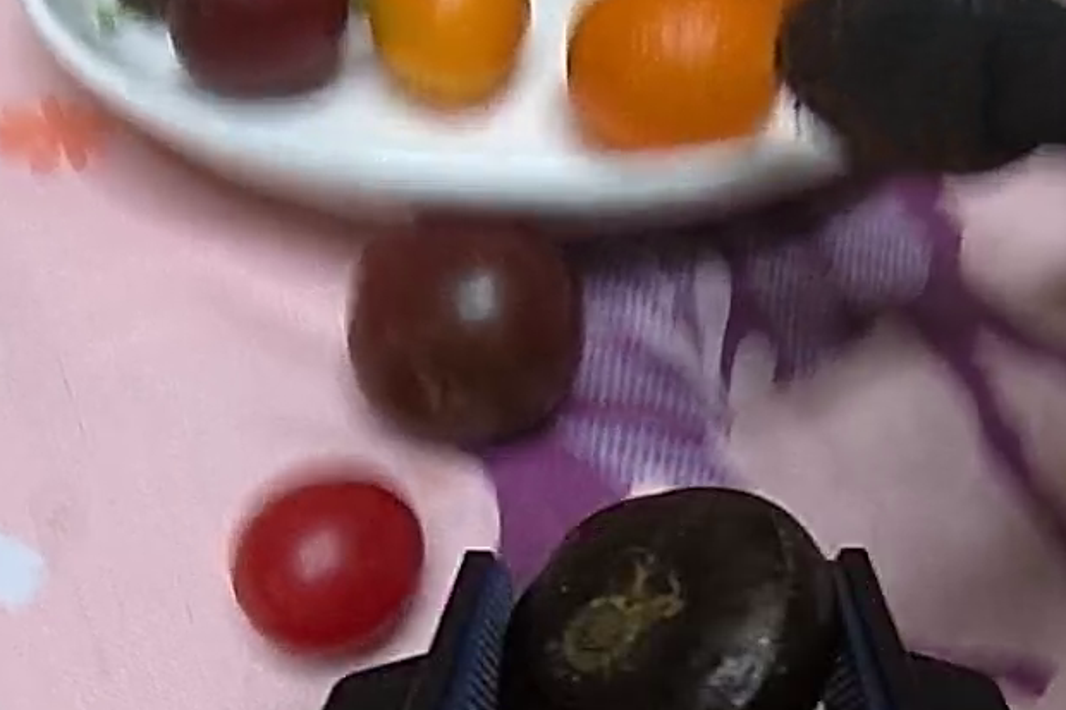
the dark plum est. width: 39 millimetres
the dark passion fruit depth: 103 millimetres
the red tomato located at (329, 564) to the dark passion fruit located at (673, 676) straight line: 63 millimetres
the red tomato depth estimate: 144 millimetres
